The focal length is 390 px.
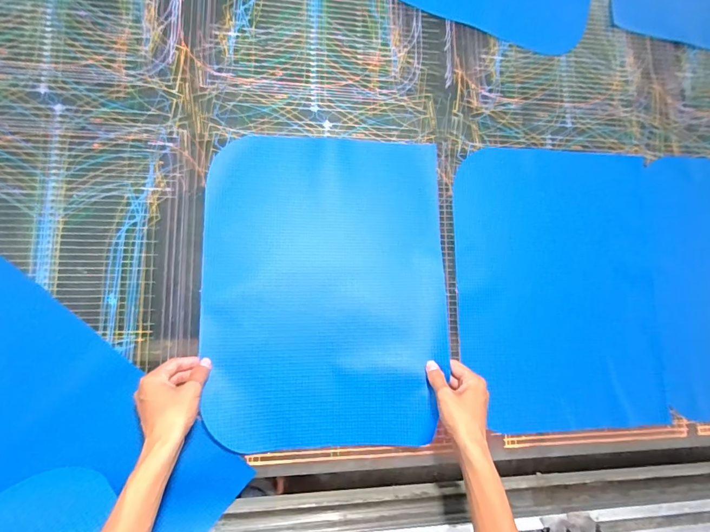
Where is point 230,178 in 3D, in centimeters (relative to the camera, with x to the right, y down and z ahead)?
(-19.4, -13.7, 60.4)

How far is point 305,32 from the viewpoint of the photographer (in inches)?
25.69

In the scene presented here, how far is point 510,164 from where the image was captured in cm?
69.6

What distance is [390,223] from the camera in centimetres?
63.5

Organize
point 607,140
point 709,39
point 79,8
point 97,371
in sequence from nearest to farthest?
point 97,371 < point 79,8 < point 607,140 < point 709,39

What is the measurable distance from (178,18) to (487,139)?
54.9 centimetres

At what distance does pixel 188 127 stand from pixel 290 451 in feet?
1.688

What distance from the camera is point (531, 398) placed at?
2.252 feet

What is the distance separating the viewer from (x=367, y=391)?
1.918 feet

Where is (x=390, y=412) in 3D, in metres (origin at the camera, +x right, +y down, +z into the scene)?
(0.053, 0.218, 0.576)

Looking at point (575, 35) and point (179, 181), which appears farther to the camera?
point (575, 35)

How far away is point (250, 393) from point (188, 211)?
28.7 cm

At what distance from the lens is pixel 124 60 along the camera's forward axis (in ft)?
1.974

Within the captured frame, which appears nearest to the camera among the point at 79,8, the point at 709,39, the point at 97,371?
the point at 97,371

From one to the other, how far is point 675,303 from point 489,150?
426 mm

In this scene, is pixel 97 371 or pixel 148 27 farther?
pixel 148 27

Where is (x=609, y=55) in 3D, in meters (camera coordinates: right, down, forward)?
(0.489, -0.404, 0.744)

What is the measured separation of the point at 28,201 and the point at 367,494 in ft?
2.163

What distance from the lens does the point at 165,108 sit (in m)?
0.600

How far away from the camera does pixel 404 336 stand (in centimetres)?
59.8

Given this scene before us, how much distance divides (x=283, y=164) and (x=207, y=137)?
123mm

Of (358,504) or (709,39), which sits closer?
(358,504)

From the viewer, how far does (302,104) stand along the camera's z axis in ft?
2.083
